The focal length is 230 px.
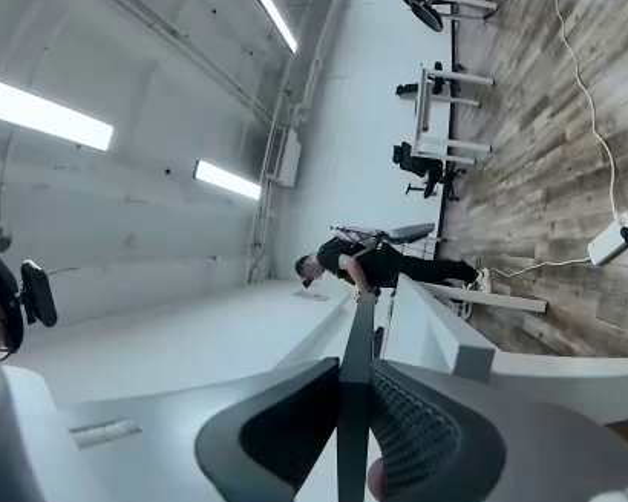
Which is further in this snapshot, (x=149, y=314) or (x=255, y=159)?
(x=255, y=159)

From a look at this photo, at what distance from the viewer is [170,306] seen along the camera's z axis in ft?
8.05

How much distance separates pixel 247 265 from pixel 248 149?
1.88 metres

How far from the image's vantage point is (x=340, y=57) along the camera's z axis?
12.931 ft

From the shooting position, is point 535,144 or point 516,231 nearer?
point 535,144

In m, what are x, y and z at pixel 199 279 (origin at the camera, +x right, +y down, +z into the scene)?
(-1.529, 0.371, 3.028)

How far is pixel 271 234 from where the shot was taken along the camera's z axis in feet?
14.44

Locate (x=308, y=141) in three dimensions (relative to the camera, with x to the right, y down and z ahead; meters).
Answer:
(-0.151, -2.086, 4.226)

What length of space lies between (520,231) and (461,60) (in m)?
3.53

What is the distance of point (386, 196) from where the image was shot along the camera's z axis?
3720mm

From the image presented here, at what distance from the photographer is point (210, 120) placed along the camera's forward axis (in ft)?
9.23

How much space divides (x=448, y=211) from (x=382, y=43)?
3754 millimetres

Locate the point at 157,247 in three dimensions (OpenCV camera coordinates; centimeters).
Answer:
(-178.7, -4.3, 247.3)

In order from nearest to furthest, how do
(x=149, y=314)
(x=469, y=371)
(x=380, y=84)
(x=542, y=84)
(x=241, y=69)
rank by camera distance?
(x=469, y=371) → (x=542, y=84) → (x=149, y=314) → (x=241, y=69) → (x=380, y=84)

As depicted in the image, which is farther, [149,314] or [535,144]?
[149,314]

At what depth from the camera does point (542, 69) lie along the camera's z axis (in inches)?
27.38

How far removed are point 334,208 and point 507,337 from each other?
3.40 m

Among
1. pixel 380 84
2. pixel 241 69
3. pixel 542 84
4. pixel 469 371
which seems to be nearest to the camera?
pixel 469 371

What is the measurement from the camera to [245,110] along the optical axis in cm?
335.4

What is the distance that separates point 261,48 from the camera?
3.35m

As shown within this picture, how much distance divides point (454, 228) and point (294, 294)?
250.4 centimetres

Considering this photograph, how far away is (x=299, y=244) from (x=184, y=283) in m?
2.13

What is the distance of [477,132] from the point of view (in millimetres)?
1933
